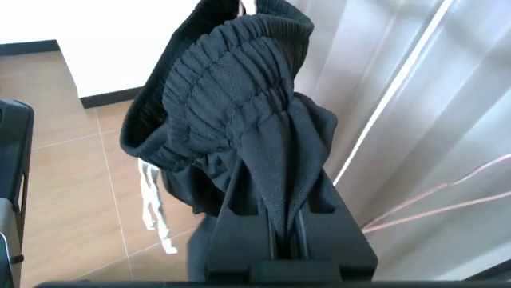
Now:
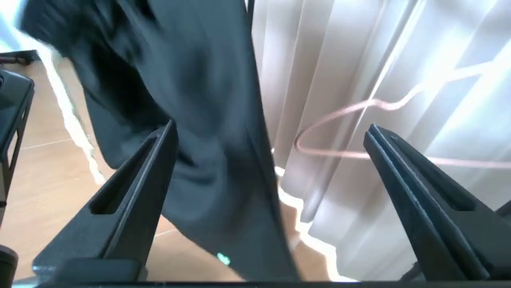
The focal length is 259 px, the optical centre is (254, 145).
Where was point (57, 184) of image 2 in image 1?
[38, 195]
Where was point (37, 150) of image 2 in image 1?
hidden
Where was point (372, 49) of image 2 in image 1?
[377, 67]
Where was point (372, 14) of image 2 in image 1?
[379, 34]
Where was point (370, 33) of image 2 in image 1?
[376, 52]
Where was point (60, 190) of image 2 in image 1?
[42, 201]
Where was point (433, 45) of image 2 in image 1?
[440, 70]
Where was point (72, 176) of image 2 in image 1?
[54, 185]
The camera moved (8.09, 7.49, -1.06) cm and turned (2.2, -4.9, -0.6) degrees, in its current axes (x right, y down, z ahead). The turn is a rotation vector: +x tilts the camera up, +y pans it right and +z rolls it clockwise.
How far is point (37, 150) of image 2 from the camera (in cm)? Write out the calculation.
In image 1: hidden, so can't triangulate
Depth ≈ 144.5 cm
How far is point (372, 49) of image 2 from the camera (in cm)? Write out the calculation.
In image 1: (377, 67)
Lens distortion: small
Corrected for the turn = (377, 67) rotated by (-2.2, 4.9, 0.6) degrees = (405, 76)
Parallax in x = 405 − 372 = 33 px
Pixels from centre = 405 − 254 = 151 px
Depth = (focal length × move right − pixels from centre × move ahead) / parallax = (259 × 8.09 − 151 × (-1.06)) / 33 = (2095.31 − (-160.06)) / 33 = 2255.37 / 33 = 68.3 cm
